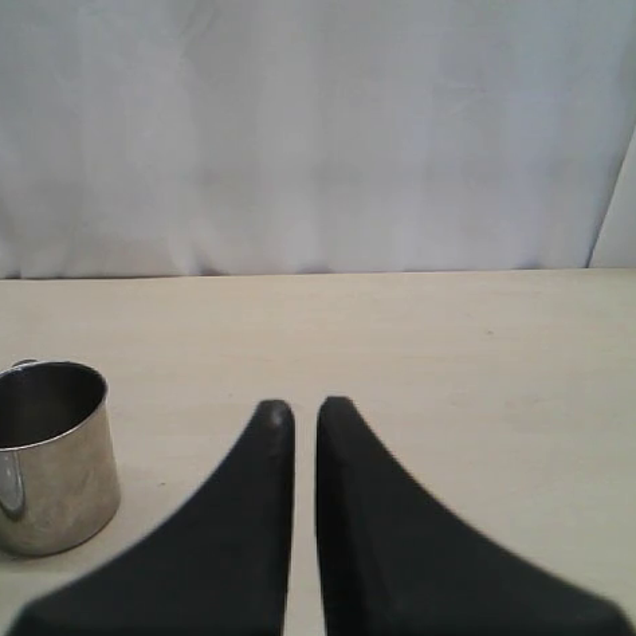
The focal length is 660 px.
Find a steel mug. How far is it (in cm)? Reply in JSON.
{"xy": [30, 426], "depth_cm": 42.1}
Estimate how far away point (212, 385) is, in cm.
53.4
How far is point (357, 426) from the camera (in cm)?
10.4
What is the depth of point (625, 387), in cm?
52.5
